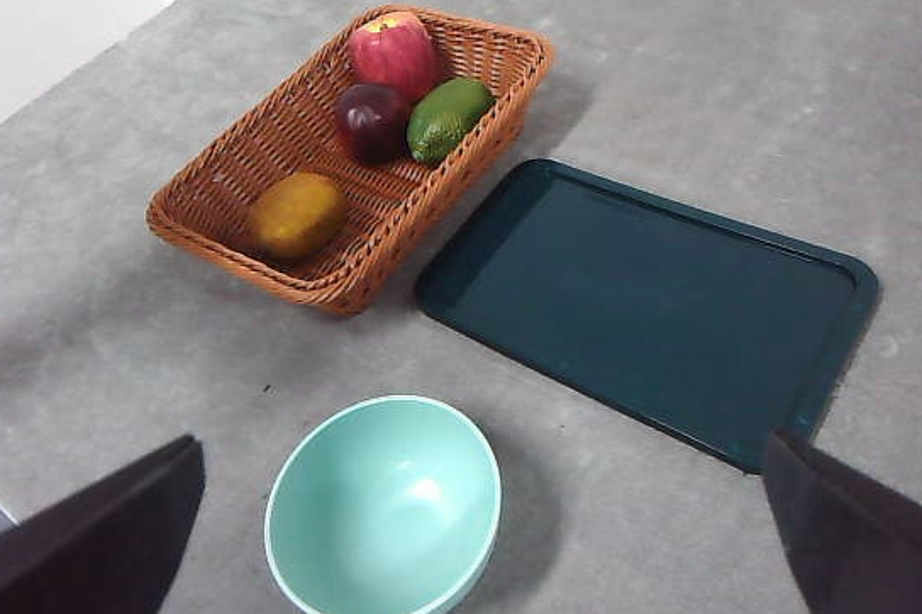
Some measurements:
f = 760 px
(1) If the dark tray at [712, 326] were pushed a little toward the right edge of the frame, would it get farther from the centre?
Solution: yes
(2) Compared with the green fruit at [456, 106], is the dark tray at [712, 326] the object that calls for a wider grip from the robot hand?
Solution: yes
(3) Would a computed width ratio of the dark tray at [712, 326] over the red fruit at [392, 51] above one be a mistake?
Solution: no
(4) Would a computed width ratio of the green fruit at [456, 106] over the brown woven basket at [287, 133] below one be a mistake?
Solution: no
